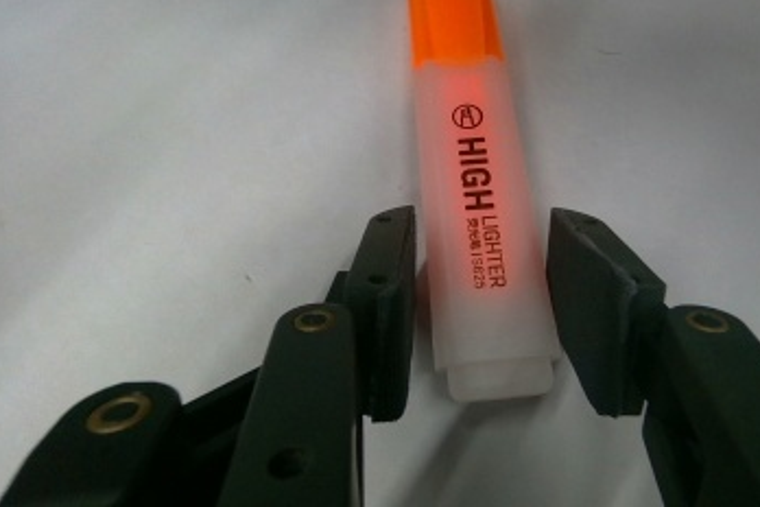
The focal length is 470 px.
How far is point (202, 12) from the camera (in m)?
0.142
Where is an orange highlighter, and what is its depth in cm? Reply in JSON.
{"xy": [496, 344], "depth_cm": 8.9}
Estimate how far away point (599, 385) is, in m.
0.080
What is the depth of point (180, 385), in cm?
10.1
